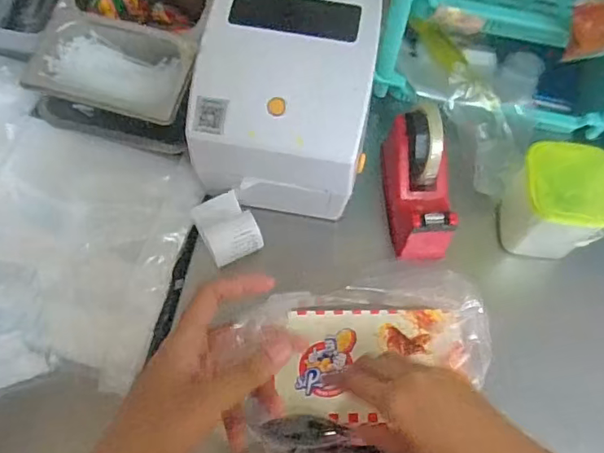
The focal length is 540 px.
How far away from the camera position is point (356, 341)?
0.476 meters

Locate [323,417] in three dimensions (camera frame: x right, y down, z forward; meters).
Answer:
(0.018, 0.162, 0.441)

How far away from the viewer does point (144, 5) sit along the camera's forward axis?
2.308 feet

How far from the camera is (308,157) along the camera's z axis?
52.3 centimetres

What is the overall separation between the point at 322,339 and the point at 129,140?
347mm

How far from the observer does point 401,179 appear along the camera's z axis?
61.7 cm

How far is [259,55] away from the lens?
0.531 metres

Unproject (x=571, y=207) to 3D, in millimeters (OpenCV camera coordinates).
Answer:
(273, -19, 542)

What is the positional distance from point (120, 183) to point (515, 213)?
46.7 centimetres

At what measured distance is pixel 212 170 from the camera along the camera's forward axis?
569 millimetres

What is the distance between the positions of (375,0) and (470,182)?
0.236 meters

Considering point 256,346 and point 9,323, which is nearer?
point 256,346

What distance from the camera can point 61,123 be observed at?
646 mm

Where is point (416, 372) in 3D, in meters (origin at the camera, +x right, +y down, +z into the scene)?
(0.080, 0.102, 0.367)

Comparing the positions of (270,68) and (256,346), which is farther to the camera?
(270,68)

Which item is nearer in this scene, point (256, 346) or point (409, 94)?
point (256, 346)

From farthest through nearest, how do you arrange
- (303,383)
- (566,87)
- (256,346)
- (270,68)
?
(566,87)
(270,68)
(303,383)
(256,346)

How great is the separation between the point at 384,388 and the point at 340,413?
0.097 m

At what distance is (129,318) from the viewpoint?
567mm

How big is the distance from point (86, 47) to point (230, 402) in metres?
0.505

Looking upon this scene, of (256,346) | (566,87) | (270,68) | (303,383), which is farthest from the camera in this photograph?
(566,87)

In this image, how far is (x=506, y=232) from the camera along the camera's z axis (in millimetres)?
644

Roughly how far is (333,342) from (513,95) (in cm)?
40.1
